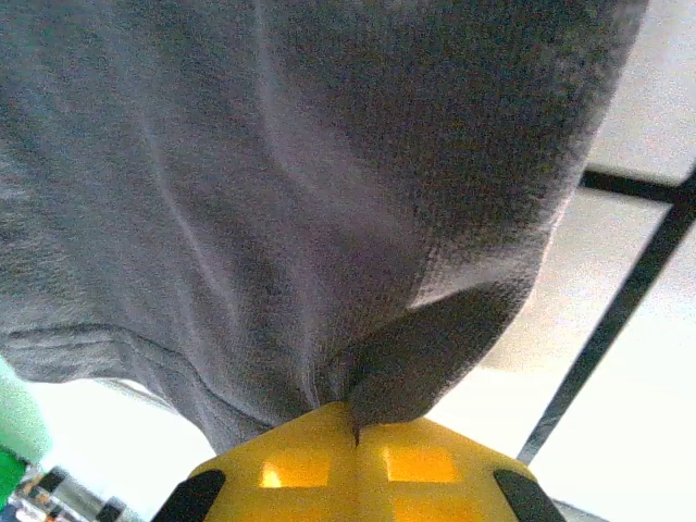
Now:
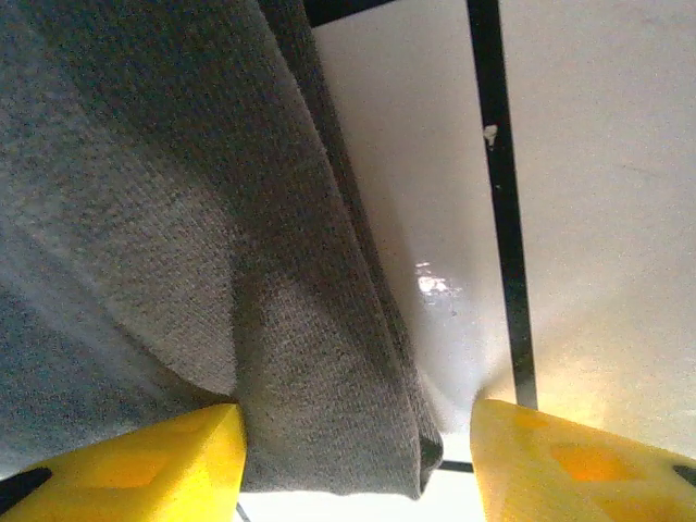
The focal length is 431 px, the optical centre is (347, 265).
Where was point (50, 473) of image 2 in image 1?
on the gripper
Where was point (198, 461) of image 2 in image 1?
on the gripper
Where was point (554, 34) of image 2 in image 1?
out of view
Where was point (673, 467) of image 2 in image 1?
on the gripper
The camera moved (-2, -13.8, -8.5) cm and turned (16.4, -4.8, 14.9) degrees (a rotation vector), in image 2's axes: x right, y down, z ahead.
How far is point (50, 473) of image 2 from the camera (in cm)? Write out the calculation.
Match in image 1: it moves with the camera, so can't triangulate
Depth ≈ 6.3 cm
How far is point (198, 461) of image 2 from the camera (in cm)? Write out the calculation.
Match in image 1: it moves with the camera, so can't triangulate
Depth ≈ 6.8 cm
